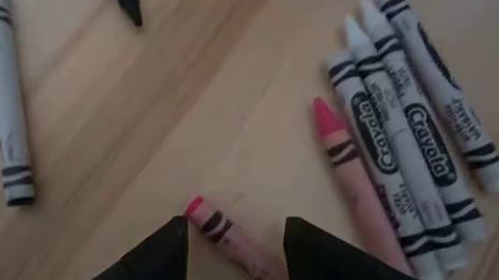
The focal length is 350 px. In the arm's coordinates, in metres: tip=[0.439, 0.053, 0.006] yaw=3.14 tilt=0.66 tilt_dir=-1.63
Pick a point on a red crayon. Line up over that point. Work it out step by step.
Red crayon: at (231, 241)
Spot straight below the gripper: (239, 235)
Gap right in the image ≈ -0.002 m
Gap up in the image ≈ -0.002 m
Image right, in the arm's axes = (cos(yaw), sin(yaw)) = (cos(3.14), sin(3.14)) = (-1.000, 0.002)
Image up, in the arm's axes = (-sin(yaw), cos(yaw)) = (-0.002, -1.000)
Move = gap right * image right + gap up * image up = -0.002 * (-1.000, 0.002) + (-0.002) * (-0.002, -1.000) = (0.002, 0.002) m
New position = tip + move = (0.439, 0.053) + (0.002, 0.002) = (0.441, 0.055) m
Length of the move = sqrt(0.002^2 + 0.002^2) = 0.003 m
Lined up to begin with (within 0.02 m)? 0.003 < 0.02, so yes
